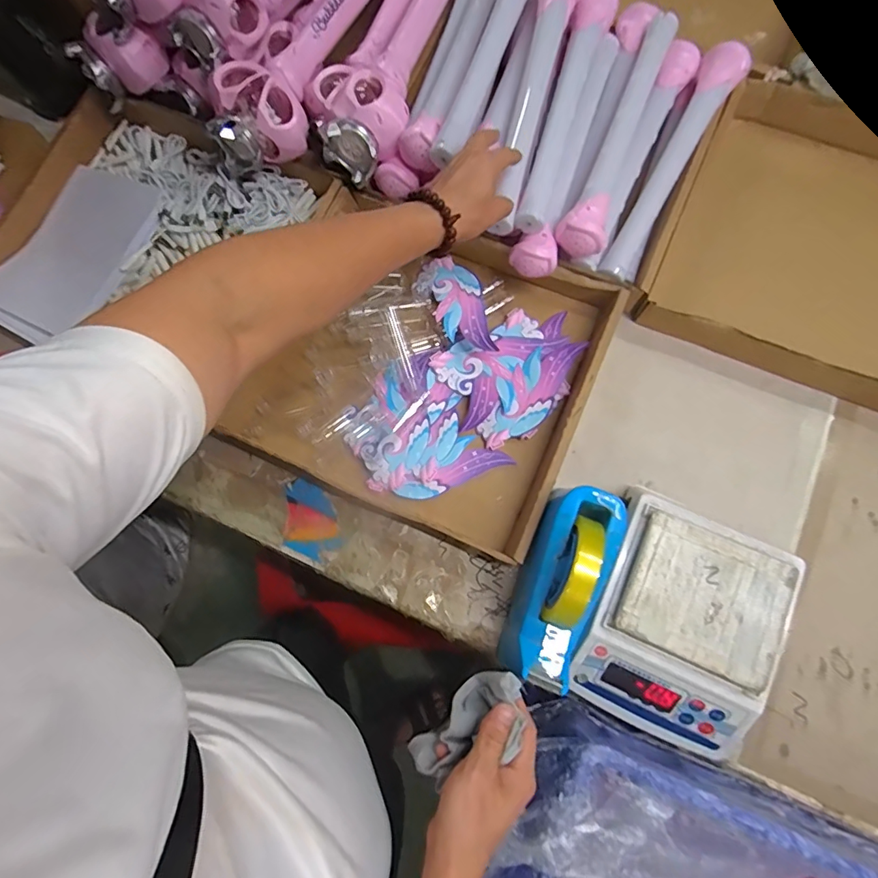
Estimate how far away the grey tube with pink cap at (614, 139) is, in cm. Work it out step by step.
Endpoints: (677, 18), (568, 256)
Physical size ≈ 30.7 cm
Apparent size = √((677 − 568)² + (256 − 18)²) = 262 px
Focal length ≈ 480 px
Distance = focal length × physical size / apparent size = 480 × 30.7 / 262 = 56.2 cm
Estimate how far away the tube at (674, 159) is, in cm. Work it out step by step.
Endpoints: (738, 42), (609, 274)
Physical size ≈ 31.3 cm
Apparent size = √((738 − 609)² + (274 − 42)²) = 265 px
Distance = focal length × physical size / apparent size = 480 × 31.3 / 265 = 56.7 cm
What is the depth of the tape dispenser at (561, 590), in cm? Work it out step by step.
Endpoints: (595, 487), (525, 680)
Physical size ≈ 20.8 cm
Apparent size = √((595 − 525)² + (680 − 487)²) = 205 px
Distance = focal length × physical size / apparent size = 480 × 20.8 / 205 = 48.7 cm
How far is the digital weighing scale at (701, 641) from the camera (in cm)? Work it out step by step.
Endpoints: (720, 524), (651, 735)
Physical size ≈ 22.6 cm
Apparent size = √((720 − 651)² + (735 − 524)²) = 222 px
Distance = focal length × physical size / apparent size = 480 × 22.6 / 222 = 48.9 cm
